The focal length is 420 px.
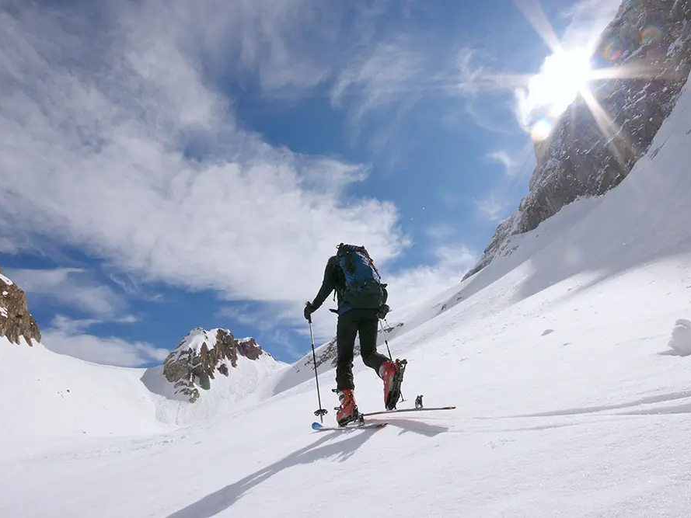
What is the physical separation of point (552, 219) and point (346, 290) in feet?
172

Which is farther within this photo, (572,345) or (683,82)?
(683,82)

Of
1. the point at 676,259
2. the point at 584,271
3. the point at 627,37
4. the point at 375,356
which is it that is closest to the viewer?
the point at 375,356

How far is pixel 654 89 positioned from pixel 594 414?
1918 inches

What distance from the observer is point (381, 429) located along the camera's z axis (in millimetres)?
3712

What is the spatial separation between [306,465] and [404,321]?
55.7 meters

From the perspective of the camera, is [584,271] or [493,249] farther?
[493,249]

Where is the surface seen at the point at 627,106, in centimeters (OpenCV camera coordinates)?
(2870, -1553, 4169)

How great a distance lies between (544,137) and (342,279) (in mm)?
66440

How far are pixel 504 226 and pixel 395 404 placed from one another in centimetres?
7193

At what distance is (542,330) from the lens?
8.13 meters

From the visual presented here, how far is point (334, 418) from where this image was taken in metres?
6.55

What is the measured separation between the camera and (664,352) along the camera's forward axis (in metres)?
3.47

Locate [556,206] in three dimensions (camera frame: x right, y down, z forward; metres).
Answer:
(26.55, -6.63, 51.96)

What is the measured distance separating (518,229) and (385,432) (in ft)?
197

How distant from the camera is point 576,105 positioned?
5175cm

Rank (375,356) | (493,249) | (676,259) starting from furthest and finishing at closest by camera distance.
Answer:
(493,249), (676,259), (375,356)

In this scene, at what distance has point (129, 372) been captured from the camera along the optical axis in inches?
3188

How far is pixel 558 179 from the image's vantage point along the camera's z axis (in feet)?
168

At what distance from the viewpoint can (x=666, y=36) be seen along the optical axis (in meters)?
39.5

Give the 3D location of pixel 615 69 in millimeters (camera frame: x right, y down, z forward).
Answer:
(30354, -21225, 46033)

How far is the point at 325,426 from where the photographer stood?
5388 mm

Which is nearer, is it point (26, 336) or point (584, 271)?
point (584, 271)
